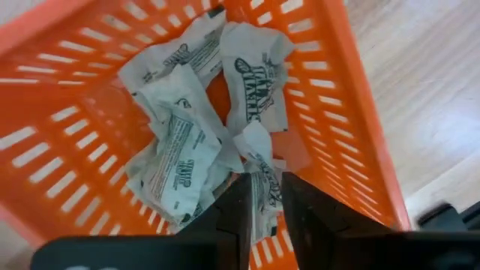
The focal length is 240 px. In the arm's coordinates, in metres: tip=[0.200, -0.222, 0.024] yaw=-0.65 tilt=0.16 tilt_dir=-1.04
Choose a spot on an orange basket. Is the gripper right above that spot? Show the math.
Orange basket: pixel (352, 98)
Going straight down, the gripper lands at: (261, 174)
Gap right in the picture: about 0.021 m
Gap up in the picture: about 0.042 m
Picture right, in the arm's axes = (cos(yaw), sin(yaw)) = (cos(-0.65), sin(-0.65)) = (0.796, -0.605)
Picture up, in the arm's axes = (-sin(yaw), cos(yaw)) = (0.605, 0.796)
Move = gap right * picture right + gap up * picture up = 0.021 * (0.796, -0.605) + 0.042 * (0.605, 0.796) = (0.042, 0.021) m
Goal = tip + move = (0.200, -0.222) + (0.042, 0.021) = (0.242, -0.201) m
Distance to move = sqrt(0.042^2 + 0.021^2) = 0.047 m
Lined up (within 0.02 m)? 0.047 >= 0.02, so no
